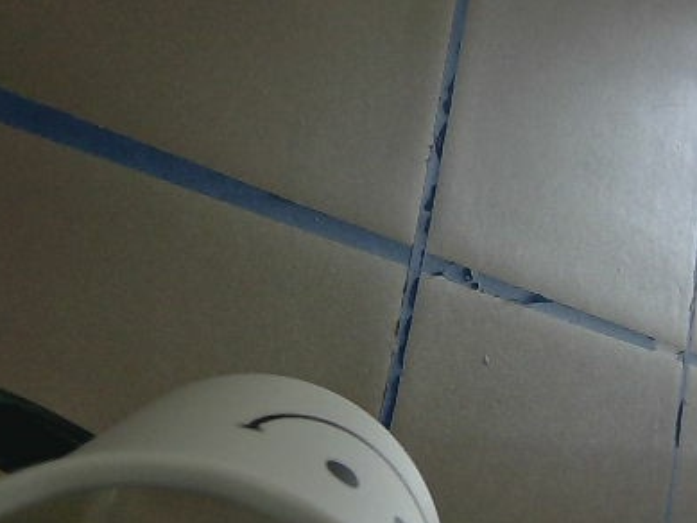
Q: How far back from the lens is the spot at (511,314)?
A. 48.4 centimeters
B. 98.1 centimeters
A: A
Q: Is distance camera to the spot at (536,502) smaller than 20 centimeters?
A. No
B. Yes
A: A
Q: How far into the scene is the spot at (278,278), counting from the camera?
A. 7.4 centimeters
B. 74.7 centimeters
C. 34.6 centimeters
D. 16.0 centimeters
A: C
